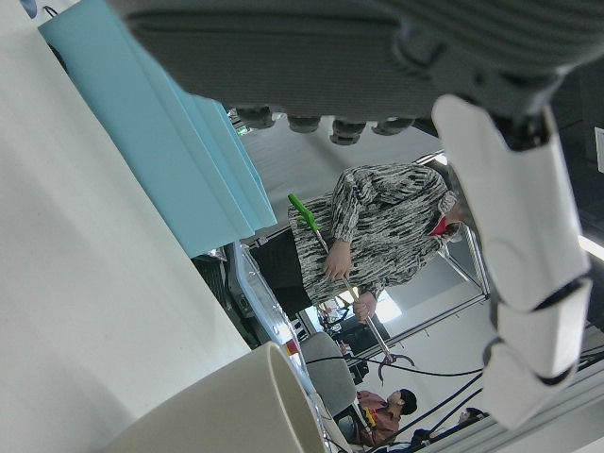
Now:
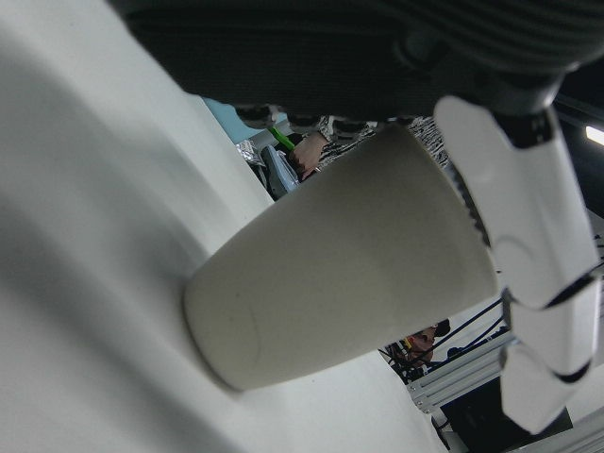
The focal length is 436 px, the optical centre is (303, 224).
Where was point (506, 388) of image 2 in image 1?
on the gripper
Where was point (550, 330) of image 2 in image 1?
on the gripper
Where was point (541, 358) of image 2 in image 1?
on the gripper
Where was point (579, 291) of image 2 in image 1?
on the gripper
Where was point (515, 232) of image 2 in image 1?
on the gripper
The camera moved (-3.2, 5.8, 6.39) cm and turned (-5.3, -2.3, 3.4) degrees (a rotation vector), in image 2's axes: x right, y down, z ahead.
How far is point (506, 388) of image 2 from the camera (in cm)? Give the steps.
Match in image 1: it moves with the camera, so can't triangulate
Depth by eye ≈ 10.1 cm
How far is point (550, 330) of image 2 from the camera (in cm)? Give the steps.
Match in image 1: it moves with the camera, so can't triangulate
Depth by eye ≈ 8.2 cm
